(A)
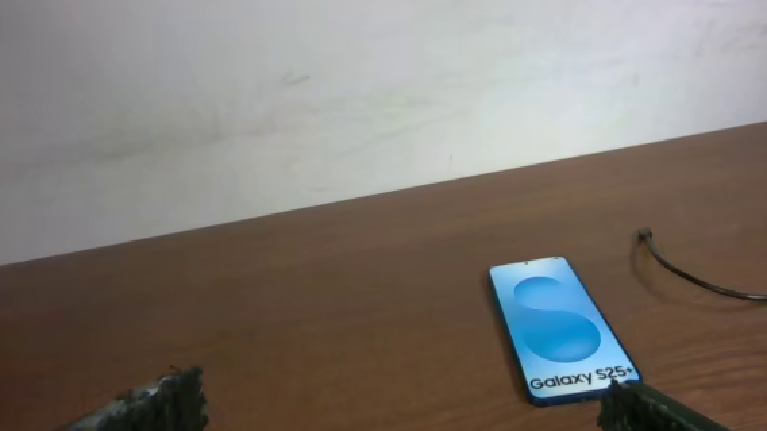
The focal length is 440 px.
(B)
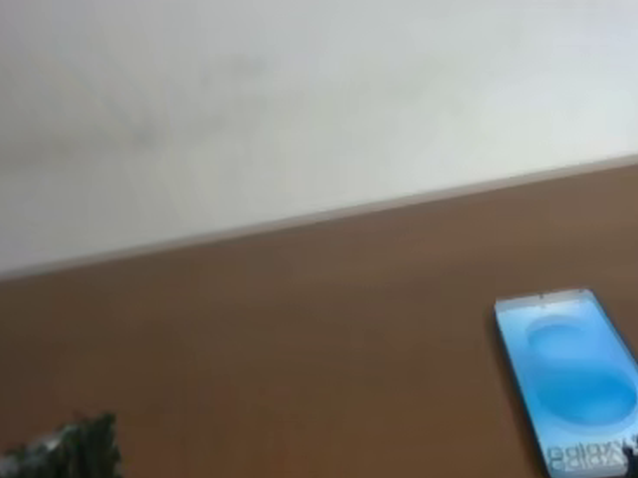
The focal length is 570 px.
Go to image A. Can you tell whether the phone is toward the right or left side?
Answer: right
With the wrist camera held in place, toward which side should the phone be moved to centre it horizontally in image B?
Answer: left
